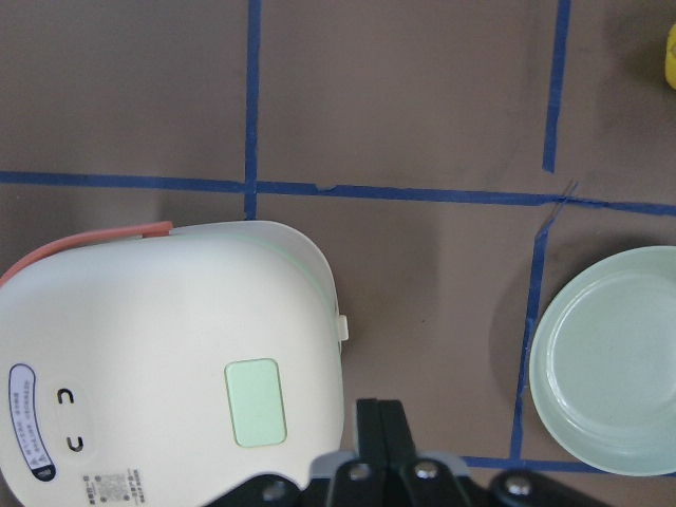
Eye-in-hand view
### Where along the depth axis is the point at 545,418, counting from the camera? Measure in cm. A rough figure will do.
Around 41 cm.

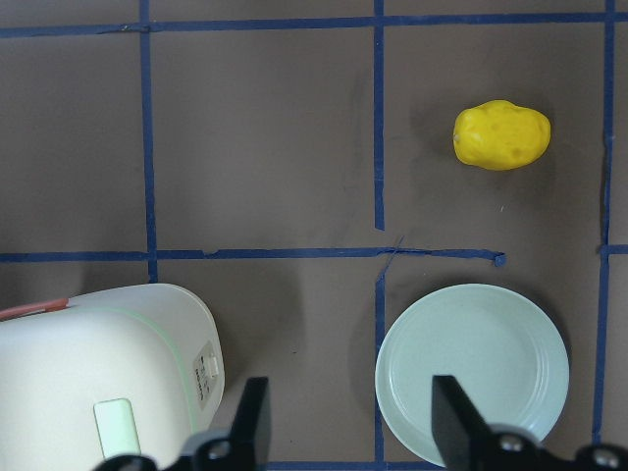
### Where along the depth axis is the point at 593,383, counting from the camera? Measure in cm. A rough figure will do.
Around 49 cm.

